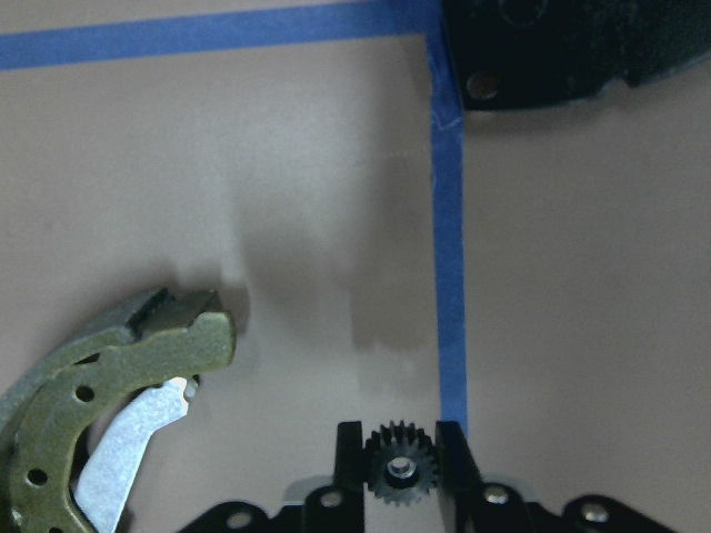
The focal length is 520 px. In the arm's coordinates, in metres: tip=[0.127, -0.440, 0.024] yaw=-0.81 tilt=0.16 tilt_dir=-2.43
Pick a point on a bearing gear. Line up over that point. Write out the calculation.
Bearing gear: at (398, 450)
Where the gripper would land: (398, 453)
Gap right in the picture ≈ -0.001 m
Gap up in the picture ≈ 0.008 m
Picture right, in the arm's axes = (cos(yaw), sin(yaw)) = (cos(-0.81), sin(-0.81)) = (0.689, -0.724)
Picture up, in the arm's axes = (-sin(yaw), cos(yaw)) = (0.724, 0.689)
Move = gap right × picture right + gap up × picture up = -0.001 × (0.689, -0.724) + 0.008 × (0.724, 0.689) = (0.005, 0.006) m
Goal = tip + move = (0.127, -0.440) + (0.005, 0.006) = (0.132, -0.434) m
Distance to move = √(0.005² + 0.006²) = 0.008 m
Lined up already (within 0.02 m)? 0.008 < 0.02, so yes
